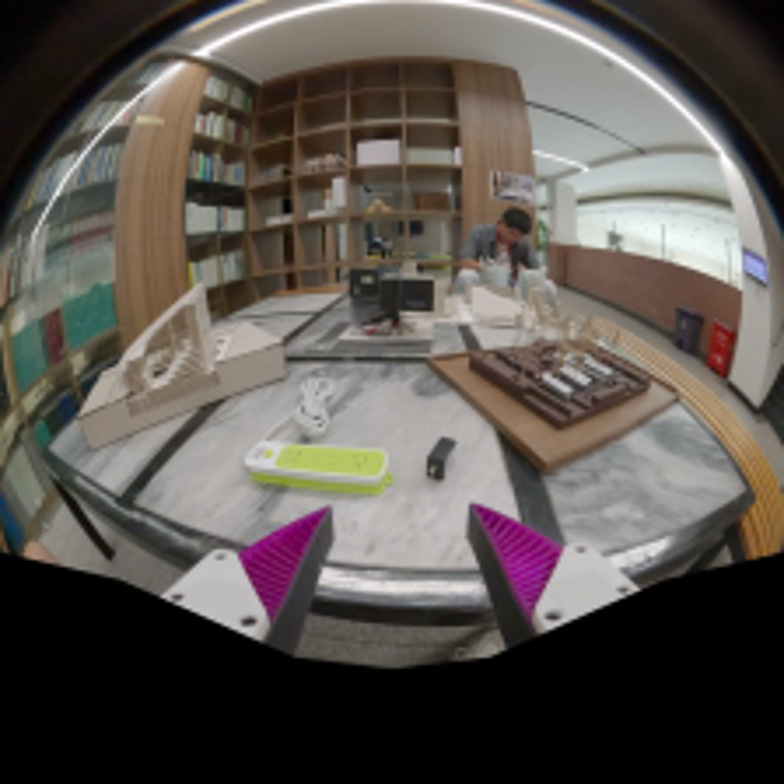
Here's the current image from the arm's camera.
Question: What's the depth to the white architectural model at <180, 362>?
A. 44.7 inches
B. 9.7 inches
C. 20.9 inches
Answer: C

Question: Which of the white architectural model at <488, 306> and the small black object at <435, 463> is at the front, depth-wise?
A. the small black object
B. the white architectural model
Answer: A

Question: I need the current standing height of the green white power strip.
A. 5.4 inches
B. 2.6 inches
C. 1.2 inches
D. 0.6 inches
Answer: C

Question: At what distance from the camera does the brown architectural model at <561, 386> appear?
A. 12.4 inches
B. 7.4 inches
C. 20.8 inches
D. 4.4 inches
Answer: C

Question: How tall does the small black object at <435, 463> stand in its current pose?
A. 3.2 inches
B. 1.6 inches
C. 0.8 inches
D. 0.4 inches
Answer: B

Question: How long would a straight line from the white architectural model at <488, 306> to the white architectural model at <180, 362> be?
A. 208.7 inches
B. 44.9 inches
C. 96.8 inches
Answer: B

